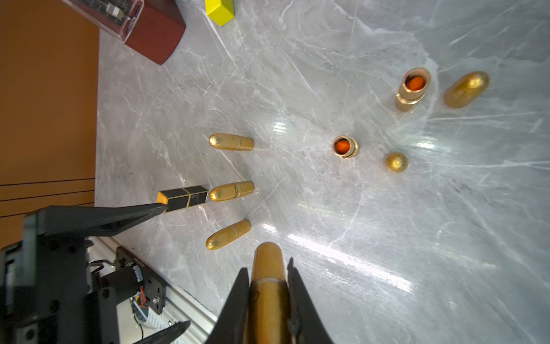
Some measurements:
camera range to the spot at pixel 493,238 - 0.159 metres
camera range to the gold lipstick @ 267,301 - 0.075 metres
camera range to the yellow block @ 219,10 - 0.273 metres
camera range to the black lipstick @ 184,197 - 0.285 metres
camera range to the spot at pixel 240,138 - 0.252 metres
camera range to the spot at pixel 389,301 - 0.198 metres
